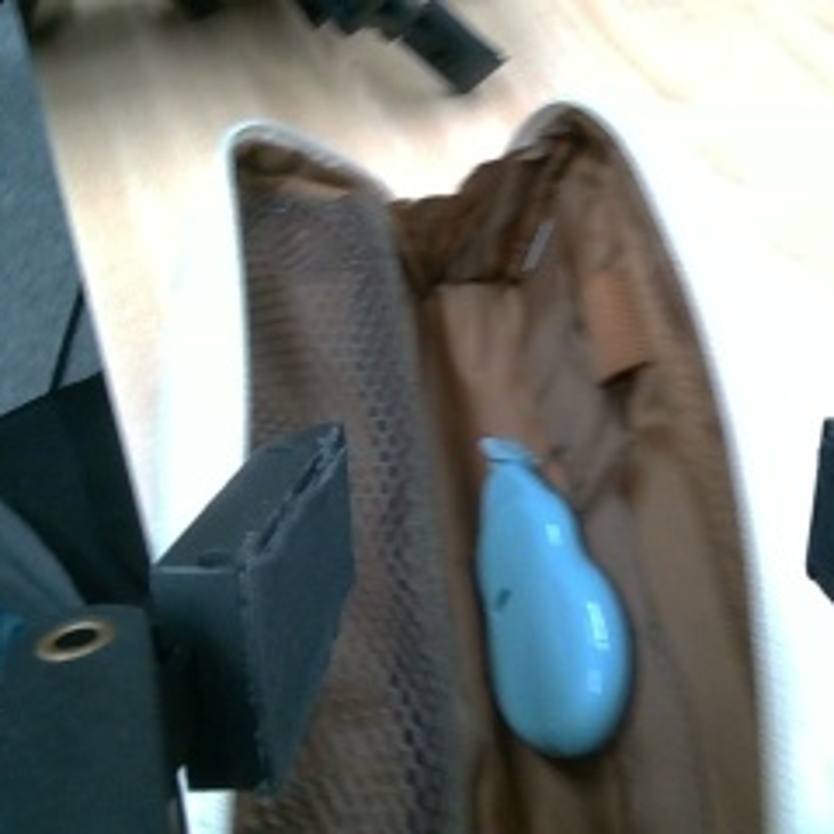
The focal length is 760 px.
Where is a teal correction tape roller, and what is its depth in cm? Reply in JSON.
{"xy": [550, 602], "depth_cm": 19.4}
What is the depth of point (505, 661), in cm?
20.2
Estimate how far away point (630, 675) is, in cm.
17.9
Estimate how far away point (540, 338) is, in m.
0.241
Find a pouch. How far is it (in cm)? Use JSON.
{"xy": [463, 317], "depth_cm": 26.4}
